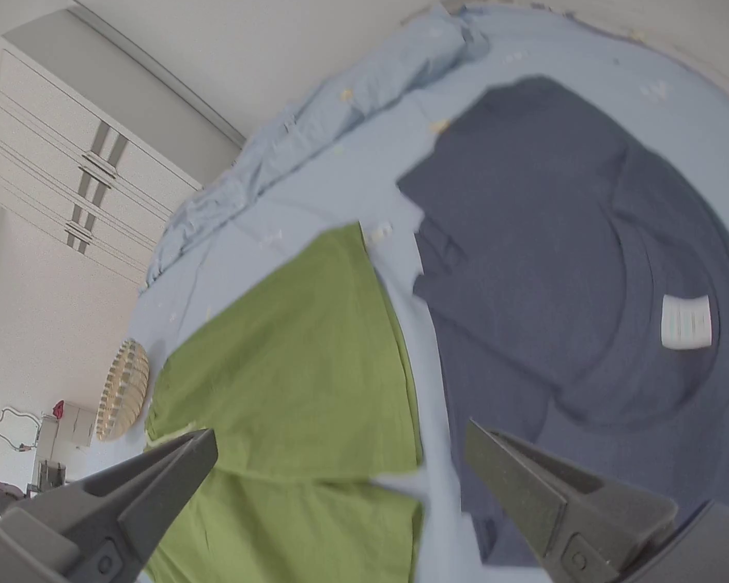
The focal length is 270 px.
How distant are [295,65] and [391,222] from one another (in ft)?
4.738

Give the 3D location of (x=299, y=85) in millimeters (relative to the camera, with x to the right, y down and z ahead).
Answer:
(-326, -1143, 1233)

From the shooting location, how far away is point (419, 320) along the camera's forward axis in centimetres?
22.8

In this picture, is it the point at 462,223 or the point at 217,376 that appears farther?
the point at 217,376

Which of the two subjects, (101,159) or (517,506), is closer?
(517,506)

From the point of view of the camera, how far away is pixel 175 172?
110.5 centimetres

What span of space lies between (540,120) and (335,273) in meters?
0.292

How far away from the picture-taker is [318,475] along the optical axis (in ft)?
0.575

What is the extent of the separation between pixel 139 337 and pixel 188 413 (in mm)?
715

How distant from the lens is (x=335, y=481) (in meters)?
0.176

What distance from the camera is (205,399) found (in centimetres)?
30.6

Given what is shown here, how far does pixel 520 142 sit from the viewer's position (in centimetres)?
24.4

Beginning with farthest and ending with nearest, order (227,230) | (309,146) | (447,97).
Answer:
(227,230) → (309,146) → (447,97)

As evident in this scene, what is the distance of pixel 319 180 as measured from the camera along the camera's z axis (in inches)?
18.46

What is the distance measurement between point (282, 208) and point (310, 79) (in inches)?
48.18

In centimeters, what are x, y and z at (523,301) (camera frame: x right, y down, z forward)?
(11.3, 0.7, 17.7)

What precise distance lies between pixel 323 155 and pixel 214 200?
41.2cm

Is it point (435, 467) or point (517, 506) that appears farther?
point (435, 467)

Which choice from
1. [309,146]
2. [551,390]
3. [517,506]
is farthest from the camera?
[309,146]

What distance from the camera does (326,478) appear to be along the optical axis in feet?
0.566

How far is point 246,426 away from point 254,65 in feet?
5.496

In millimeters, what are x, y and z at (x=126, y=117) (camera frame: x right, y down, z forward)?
(-1111, -861, 840)

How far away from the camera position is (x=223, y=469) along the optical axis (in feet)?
0.717
